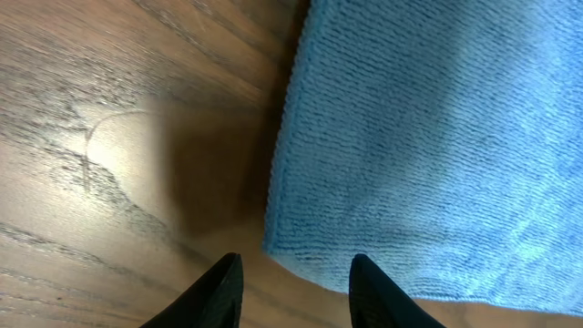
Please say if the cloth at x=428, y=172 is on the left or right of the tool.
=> right
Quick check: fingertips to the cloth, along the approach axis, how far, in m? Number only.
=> 0.039
